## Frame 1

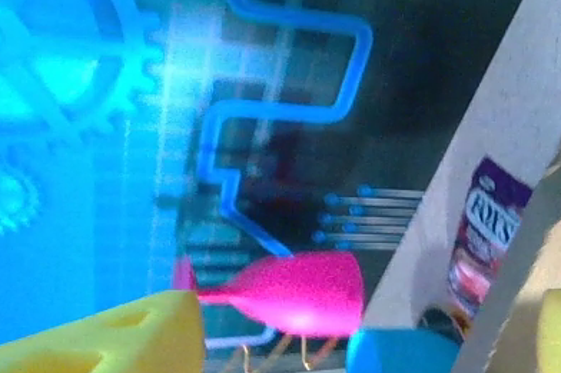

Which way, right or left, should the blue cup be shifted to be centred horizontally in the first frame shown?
left
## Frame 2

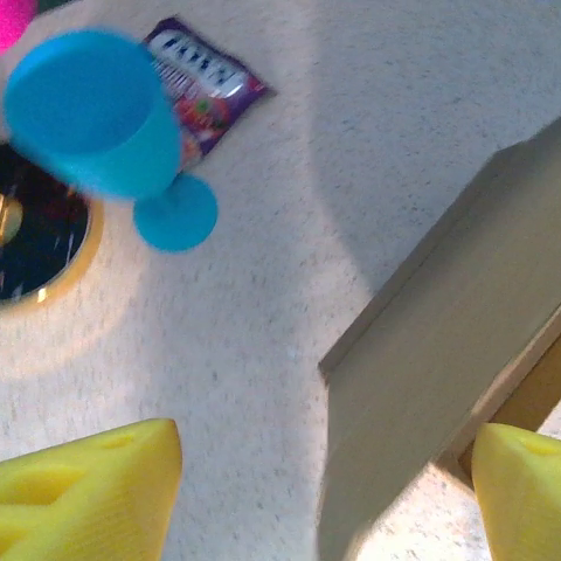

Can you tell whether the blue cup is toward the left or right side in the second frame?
left
